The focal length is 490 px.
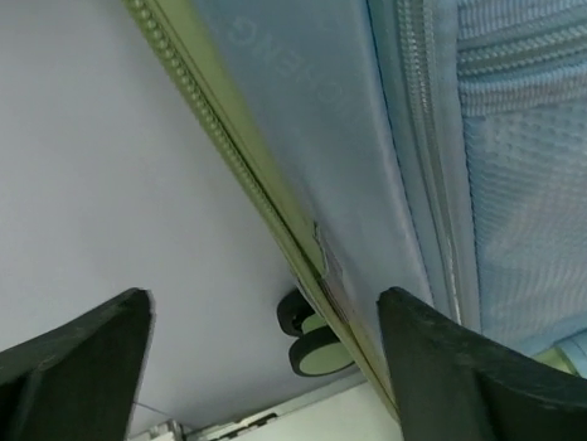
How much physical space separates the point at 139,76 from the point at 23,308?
16.7 centimetres

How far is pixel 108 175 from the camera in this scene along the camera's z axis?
0.755ft

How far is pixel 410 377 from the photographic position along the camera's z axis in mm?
118

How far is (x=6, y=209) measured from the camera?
0.227 metres

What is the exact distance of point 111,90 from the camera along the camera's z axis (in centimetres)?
19.9

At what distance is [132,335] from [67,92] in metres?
0.112

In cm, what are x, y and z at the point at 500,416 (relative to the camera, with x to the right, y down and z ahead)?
(3.0, 2.8, 6.9)

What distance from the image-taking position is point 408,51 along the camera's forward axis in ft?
0.404

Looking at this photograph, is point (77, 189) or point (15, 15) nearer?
point (15, 15)

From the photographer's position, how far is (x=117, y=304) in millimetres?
128

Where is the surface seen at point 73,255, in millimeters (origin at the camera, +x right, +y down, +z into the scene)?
(-118, 19, 261)

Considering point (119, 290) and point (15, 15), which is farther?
point (119, 290)

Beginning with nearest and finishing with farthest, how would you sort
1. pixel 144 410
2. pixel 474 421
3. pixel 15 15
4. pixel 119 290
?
pixel 474 421, pixel 15 15, pixel 119 290, pixel 144 410

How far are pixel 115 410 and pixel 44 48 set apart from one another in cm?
13.3

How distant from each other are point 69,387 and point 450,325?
82mm

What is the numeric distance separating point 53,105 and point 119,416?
0.132 meters

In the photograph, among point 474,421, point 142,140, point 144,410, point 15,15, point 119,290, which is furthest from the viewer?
point 144,410

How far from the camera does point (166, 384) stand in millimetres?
399

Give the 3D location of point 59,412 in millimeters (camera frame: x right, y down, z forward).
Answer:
(-44, 36, 90)

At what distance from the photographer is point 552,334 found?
27.9 centimetres

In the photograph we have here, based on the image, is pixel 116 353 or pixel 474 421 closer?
pixel 474 421

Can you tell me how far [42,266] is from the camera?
0.856 feet

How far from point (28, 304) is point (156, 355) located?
109mm
